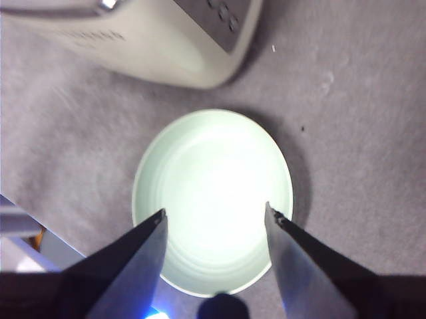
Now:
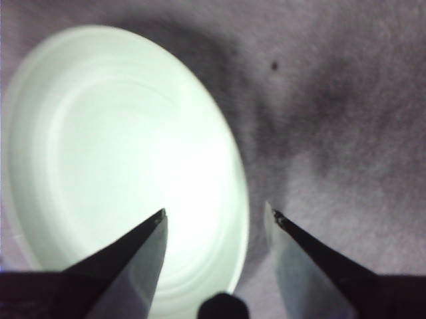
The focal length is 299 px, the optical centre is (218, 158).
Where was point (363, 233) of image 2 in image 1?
[357, 214]
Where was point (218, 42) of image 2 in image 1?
[272, 118]
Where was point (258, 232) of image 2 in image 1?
[296, 221]
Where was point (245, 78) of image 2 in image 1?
[287, 135]
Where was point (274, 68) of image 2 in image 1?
[302, 130]
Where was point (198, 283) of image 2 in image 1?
[256, 260]
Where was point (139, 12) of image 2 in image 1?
[229, 106]
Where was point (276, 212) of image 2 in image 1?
on the gripper
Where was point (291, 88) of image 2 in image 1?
[312, 139]
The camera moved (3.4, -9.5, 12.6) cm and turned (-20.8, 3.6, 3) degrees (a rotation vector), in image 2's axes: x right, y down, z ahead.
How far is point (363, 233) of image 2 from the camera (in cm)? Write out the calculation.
Match in image 1: (357, 214)
Lens distortion: small
Corrected for the turn = (357, 214) rotated by (20.8, -3.6, -3) degrees = (335, 97)
Disparity in y = 97 − 233 = -136 px
Pixels from centre = 97 − 158 = -61 px
Depth = (focal length × move down − pixels from centre × move ahead) ÷ disparity = (299 × (-9.5) − (-61) × 12.6) ÷ (-136) = (-2840.5 − (-768.6)) ÷ (-136) = -2071.9 ÷ (-136) = 15.2 cm
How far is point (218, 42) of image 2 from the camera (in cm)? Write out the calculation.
Match in image 1: (272, 118)
Lens distortion: small
Corrected for the turn = (272, 118) rotated by (20.8, -3.6, -3) degrees = (253, -6)
Disparity in y = -6 − 42 = -48 px
Pixels from centre = -6 − 158 = -164 px
Depth = (focal length × move down − pixels from centre × move ahead) ÷ disparity = (299 × (-9.5) − (-164) × 12.6) ÷ (-48) = (-2840.5 − (-2066.4)) ÷ (-48) = -774.1 ÷ (-48) = 16.1 cm
